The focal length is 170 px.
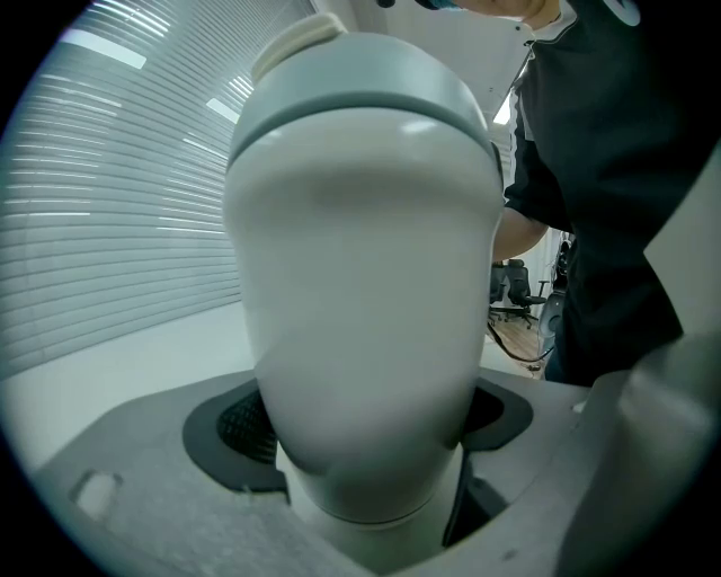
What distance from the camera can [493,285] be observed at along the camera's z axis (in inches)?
90.28

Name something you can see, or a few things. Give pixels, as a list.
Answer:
- bottle (366, 327)

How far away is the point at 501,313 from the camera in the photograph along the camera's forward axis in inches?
102.83
